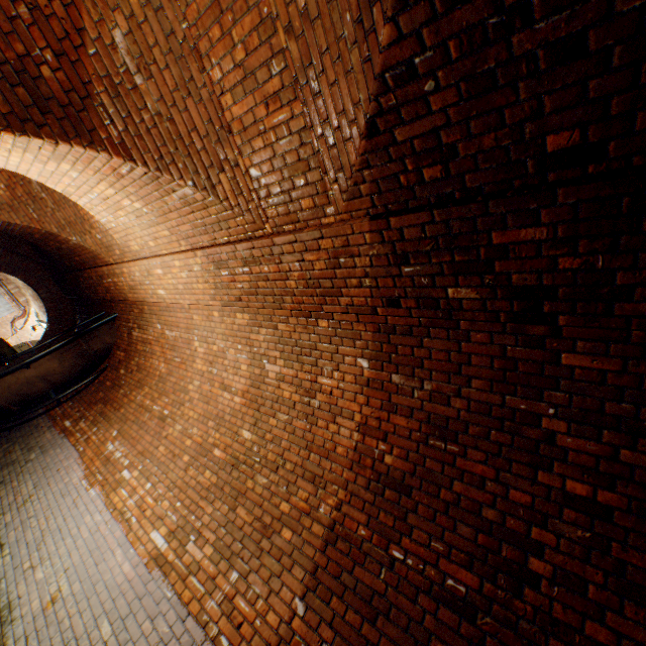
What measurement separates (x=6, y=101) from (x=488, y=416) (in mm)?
4776

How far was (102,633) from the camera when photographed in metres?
3.14

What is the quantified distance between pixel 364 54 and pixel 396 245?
1090 mm

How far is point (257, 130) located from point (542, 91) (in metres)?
1.97

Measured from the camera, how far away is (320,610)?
265 centimetres

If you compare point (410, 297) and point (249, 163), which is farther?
point (249, 163)

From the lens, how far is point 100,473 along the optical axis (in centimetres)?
523

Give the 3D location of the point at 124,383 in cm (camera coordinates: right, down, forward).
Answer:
(-444, 134, 723)

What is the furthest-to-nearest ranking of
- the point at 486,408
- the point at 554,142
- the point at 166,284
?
the point at 166,284
the point at 486,408
the point at 554,142

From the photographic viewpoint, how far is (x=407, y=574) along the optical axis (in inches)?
99.0

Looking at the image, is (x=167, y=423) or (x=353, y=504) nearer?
(x=353, y=504)

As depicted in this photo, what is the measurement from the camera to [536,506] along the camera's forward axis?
86.8 inches

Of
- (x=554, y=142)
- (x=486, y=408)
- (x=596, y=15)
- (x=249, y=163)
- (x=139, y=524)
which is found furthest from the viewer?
(x=139, y=524)

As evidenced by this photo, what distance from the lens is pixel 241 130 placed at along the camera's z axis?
8.84 ft

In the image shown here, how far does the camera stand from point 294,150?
2.50 metres

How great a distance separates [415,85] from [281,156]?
4.23ft

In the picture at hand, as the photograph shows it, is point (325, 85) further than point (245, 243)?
No

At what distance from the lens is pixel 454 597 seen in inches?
90.4

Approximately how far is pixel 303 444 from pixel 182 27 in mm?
3897

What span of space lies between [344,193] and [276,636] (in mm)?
3561

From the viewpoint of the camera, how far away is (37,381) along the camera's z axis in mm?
7422

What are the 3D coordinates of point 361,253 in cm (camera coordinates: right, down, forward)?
(30, -54, 251)

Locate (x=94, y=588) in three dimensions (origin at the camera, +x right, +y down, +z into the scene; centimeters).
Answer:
(-253, 294, 357)
